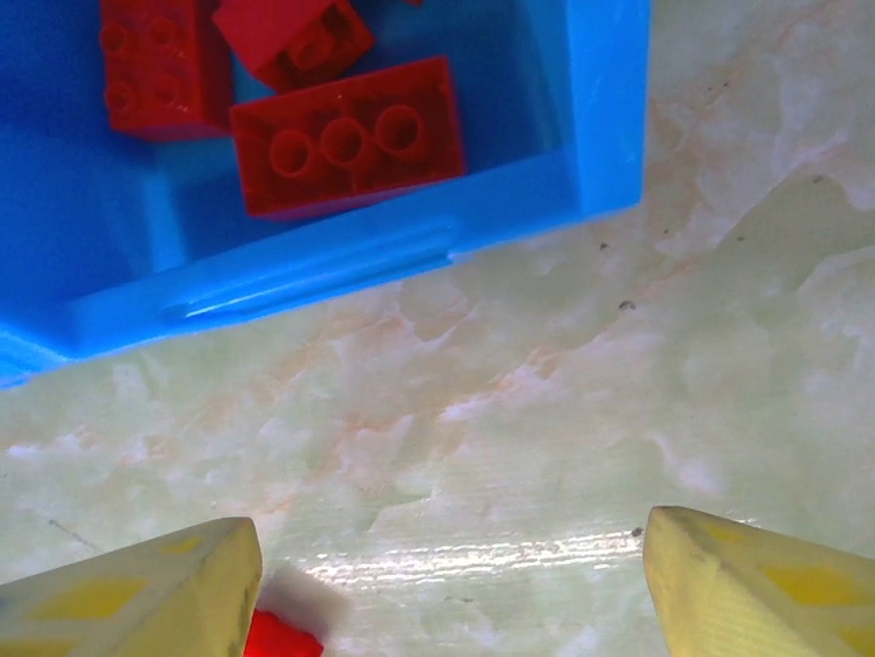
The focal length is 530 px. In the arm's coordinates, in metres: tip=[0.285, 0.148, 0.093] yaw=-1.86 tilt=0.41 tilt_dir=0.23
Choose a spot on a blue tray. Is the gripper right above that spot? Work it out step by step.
Blue tray: pixel (131, 245)
Spot straight below the gripper: (502, 422)
Error right in the picture ≈ -0.110 m
Error up in the picture ≈ 0.058 m
Picture right, in the arm's axes = (cos(yaw), sin(yaw)) = (cos(-1.86), sin(-1.86)) = (-0.285, -0.958)
Picture up, in the arm's axes = (-sin(yaw), cos(yaw)) = (0.958, -0.285)
Move = error right · picture right + error up · picture up = -0.110 · (-0.285, -0.958) + 0.058 · (0.958, -0.285) = (0.087, 0.089) m
New position = tip + move = (0.285, 0.148) + (0.087, 0.089) = (0.372, 0.237) m
Distance to move = √(0.087² + 0.089²) = 0.124 m
Lined up (within 0.02 m)? 0.124 ≥ 0.02, so no
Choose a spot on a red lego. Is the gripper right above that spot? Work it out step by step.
Red lego: pixel (353, 143)
Spot straight below the gripper: (502, 422)
Error right in the picture ≈ -0.037 m
Error up in the picture ≈ 0.084 m
Picture right, in the arm's axes = (cos(yaw), sin(yaw)) = (cos(-1.86), sin(-1.86)) = (-0.285, -0.958)
Picture up, in the arm's axes = (-sin(yaw), cos(yaw)) = (0.958, -0.285)
Move = error right · picture right + error up · picture up = -0.037 · (-0.285, -0.958) + 0.084 · (0.958, -0.285) = (0.091, 0.012) m
New position = tip + move = (0.285, 0.148) + (0.091, 0.012) = (0.376, 0.160) m
Distance to move = √(0.091² + 0.012²) = 0.092 m
Lined up (within 0.02 m)? 0.092 ≥ 0.02, so no
